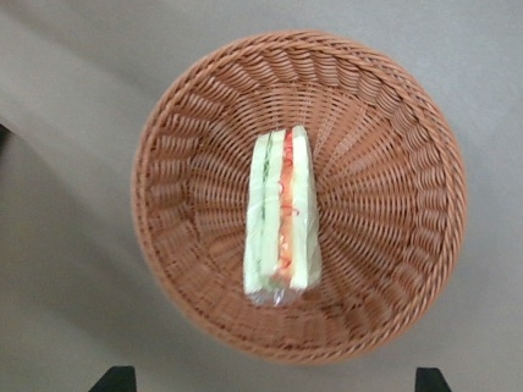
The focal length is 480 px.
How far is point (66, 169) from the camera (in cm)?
48.8
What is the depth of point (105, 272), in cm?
51.1
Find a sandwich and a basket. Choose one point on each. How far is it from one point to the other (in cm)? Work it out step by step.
Sandwich: at (281, 228), depth ≈ 36.7 cm
Basket: at (409, 155), depth ≈ 42.6 cm
Gap across the image ≈ 12.9 cm
Depth gap = 42.6 - 36.7 = 5.9 cm
Distance = √(gap across the image² + depth gap²) = √(12.9² + 5.9²) = 14.2 cm
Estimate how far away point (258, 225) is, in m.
0.37
